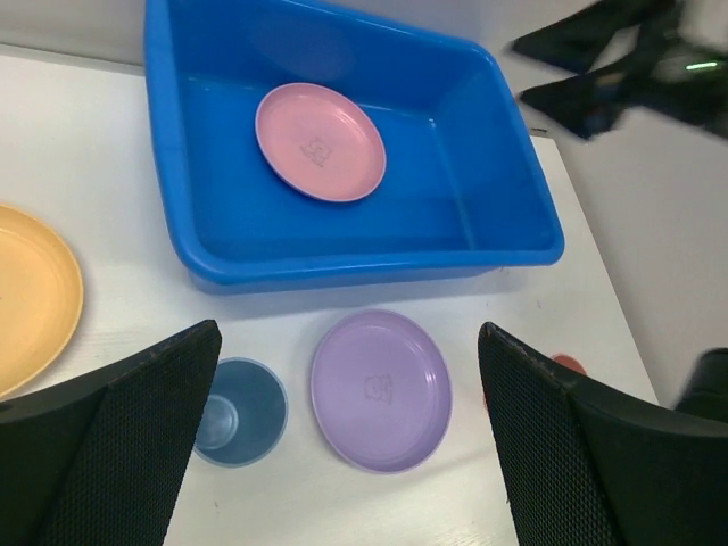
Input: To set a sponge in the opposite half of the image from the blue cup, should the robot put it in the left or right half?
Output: right
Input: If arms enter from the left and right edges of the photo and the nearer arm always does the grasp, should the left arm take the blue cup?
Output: yes
